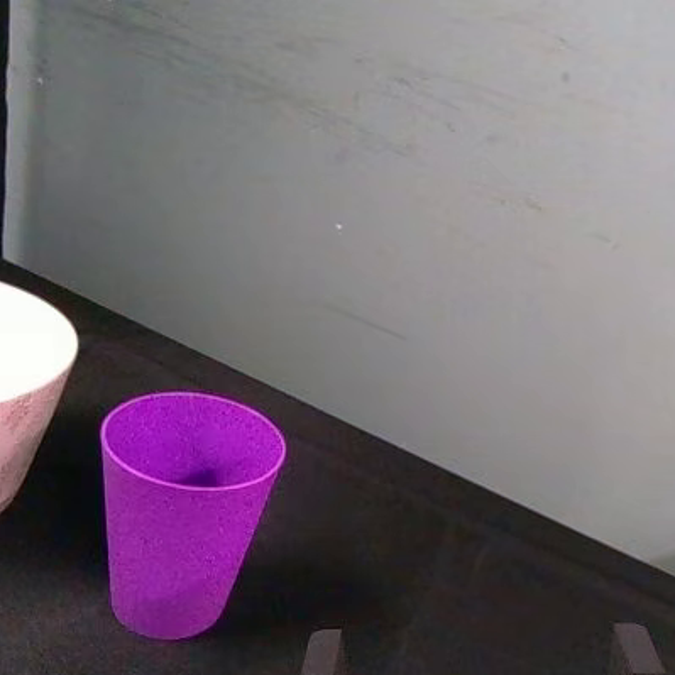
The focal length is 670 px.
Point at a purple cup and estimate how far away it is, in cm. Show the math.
Position in the image: (190, 457)
Endpoints: (193, 393), (193, 635)
Size in the image = 635 − 393 = 242 px
True size ≈ 9.7 cm
Depth = focal length × true size / size in the image = 670 × 9.7 / 242 = 26.9 cm
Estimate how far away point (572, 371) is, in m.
0.71
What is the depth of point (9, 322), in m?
0.31
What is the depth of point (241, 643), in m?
0.28
